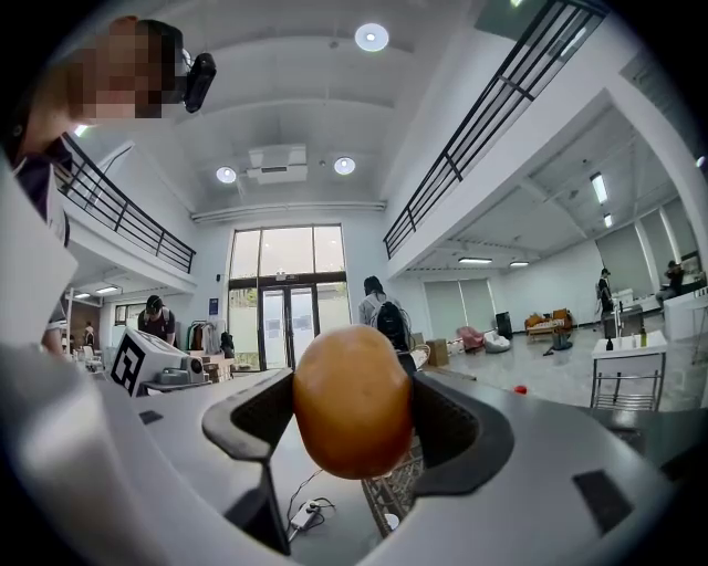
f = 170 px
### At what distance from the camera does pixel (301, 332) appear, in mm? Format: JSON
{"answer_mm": 4231}

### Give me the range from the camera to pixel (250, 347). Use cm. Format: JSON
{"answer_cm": 386.5}

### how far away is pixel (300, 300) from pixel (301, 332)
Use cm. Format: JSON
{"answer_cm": 86.0}

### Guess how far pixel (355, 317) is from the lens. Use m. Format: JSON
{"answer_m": 4.305}

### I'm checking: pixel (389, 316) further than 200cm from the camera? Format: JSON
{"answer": false}

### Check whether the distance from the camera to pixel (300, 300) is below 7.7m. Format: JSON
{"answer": true}

